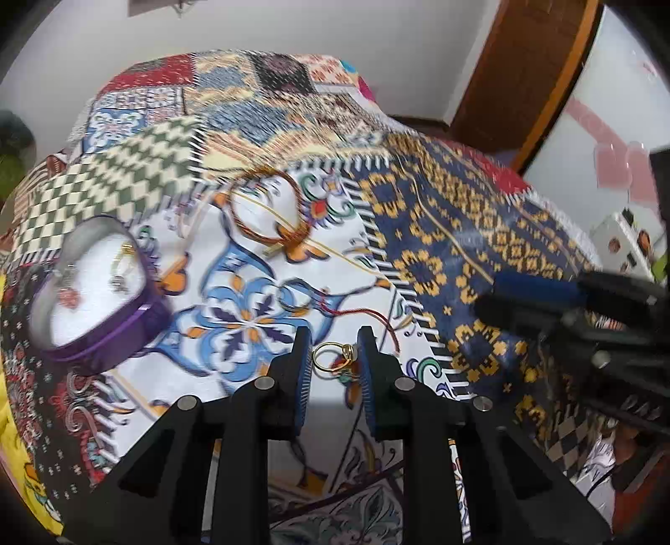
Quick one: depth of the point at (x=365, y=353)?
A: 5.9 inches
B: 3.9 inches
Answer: B: 3.9 inches
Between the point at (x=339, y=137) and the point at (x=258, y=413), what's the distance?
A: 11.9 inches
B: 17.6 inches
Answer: A: 11.9 inches
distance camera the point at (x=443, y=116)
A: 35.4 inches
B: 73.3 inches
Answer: B: 73.3 inches
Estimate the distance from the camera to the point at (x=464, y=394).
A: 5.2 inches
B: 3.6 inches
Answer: A: 5.2 inches
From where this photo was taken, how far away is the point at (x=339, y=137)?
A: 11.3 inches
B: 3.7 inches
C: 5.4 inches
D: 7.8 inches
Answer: A: 11.3 inches
